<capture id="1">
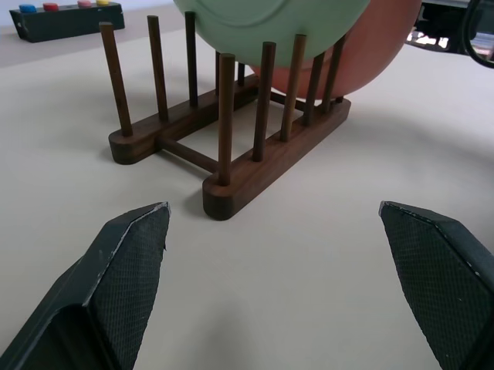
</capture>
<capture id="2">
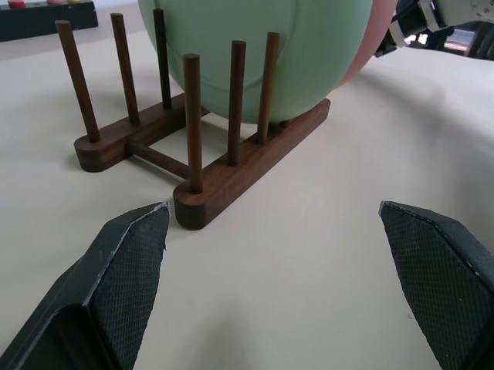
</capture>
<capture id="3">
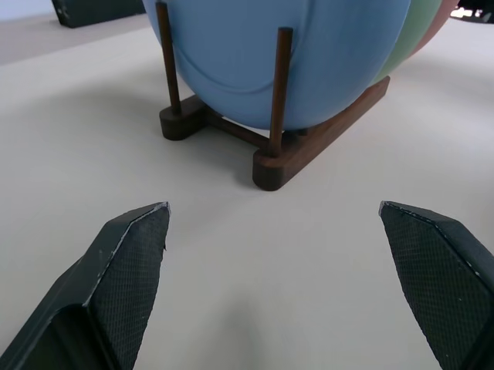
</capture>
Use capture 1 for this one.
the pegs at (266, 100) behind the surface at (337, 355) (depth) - 5.6 cm
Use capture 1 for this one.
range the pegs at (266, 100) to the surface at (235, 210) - 6.6 cm
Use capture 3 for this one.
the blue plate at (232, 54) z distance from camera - 16.4 cm
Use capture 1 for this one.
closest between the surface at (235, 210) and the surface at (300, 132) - the surface at (235, 210)
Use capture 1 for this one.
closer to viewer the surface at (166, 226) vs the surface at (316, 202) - the surface at (166, 226)
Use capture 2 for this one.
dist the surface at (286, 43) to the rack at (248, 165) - 7.5 cm
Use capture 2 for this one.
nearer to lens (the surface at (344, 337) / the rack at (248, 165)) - the surface at (344, 337)
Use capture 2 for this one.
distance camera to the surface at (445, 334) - 6.9 cm
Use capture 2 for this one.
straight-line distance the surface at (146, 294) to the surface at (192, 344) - 5.0 cm
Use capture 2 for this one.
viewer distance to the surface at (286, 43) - 17.3 cm
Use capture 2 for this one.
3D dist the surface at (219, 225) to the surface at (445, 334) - 12.1 cm
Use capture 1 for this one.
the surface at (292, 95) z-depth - 19.7 cm
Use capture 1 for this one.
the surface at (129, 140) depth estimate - 20.5 cm
